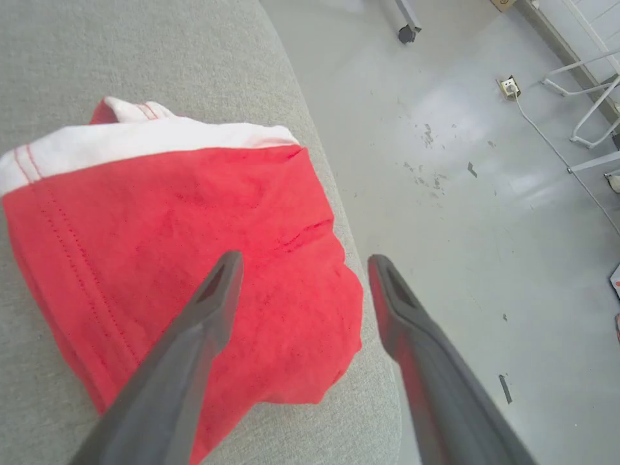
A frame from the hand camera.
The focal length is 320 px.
For this image, determine the depth of pixel (284,419). Report lengths in meters.
=> 0.171 m
For this image, determine the depth of pixel (255,412). Report lengths in meters.
=> 0.164 m
For this image, determine the depth of pixel (400,305). Report lengths in meters.
=> 0.085 m
For this image, determine the depth of pixel (96,296). Report lengths in meters.
=> 0.120 m
For this image, determine the depth of pixel (224,138). Report lengths in meters.
=> 0.167 m
